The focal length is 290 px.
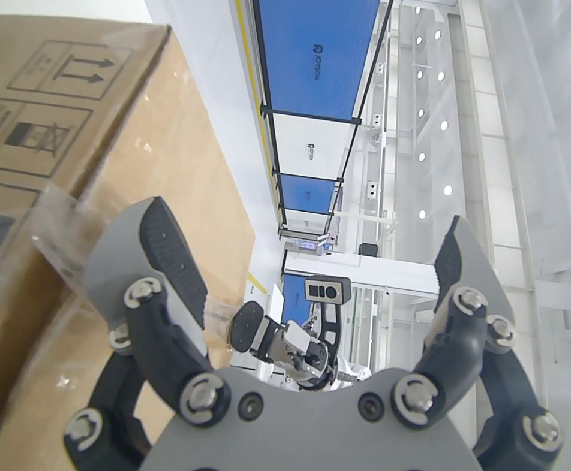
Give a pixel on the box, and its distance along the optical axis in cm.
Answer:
(42, 129), 11.5 cm

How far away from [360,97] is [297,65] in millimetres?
713

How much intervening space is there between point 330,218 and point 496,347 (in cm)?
562.3

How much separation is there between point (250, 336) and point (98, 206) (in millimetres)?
295

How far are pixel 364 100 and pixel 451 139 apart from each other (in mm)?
6007

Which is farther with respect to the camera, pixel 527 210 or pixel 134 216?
pixel 527 210

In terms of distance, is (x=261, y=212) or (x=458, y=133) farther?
(x=458, y=133)

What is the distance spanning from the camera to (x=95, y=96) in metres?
0.120

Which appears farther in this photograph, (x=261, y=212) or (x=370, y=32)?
(x=261, y=212)

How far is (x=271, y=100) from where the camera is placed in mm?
2987

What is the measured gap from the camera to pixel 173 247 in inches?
4.13

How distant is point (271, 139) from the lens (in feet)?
11.897

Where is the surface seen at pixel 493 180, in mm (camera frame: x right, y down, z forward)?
(5075, -1327, 6403)

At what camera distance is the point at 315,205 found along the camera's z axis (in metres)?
5.206

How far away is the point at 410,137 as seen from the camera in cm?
806.5

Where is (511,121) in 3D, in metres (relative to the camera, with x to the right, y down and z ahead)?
(5.617, -2.795, 6.250)

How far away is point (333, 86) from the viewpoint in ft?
8.670

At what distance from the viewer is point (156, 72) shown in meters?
0.130
